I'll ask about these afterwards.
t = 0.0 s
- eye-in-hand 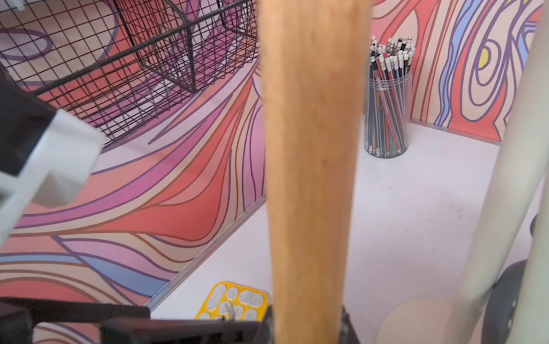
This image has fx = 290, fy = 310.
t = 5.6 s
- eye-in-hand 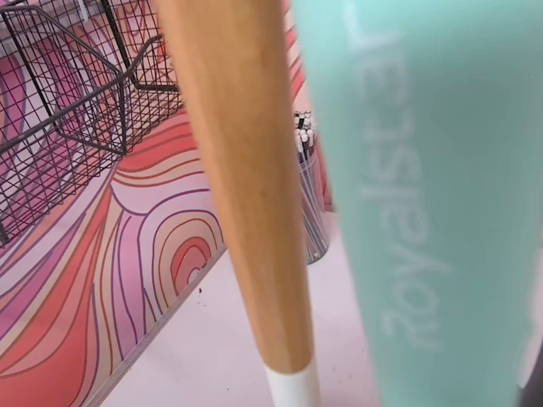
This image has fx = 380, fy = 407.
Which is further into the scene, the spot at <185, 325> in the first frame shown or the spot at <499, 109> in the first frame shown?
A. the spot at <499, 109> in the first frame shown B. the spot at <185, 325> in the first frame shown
A.
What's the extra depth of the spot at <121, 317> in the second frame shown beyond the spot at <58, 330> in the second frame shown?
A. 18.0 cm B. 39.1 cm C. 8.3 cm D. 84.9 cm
C.
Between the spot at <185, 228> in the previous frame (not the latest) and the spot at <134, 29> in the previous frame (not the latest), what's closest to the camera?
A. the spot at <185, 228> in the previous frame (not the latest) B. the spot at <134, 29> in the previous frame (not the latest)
B.
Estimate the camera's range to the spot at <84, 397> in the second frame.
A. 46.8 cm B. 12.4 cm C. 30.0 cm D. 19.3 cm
A.
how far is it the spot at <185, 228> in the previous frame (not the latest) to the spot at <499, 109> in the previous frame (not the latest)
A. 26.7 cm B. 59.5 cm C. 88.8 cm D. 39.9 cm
B.
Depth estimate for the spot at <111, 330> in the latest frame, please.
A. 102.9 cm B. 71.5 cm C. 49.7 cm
C.
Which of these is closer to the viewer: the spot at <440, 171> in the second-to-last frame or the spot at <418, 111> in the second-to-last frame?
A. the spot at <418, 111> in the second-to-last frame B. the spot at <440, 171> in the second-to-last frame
B.
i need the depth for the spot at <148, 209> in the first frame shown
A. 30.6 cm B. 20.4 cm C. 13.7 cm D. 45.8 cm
D.
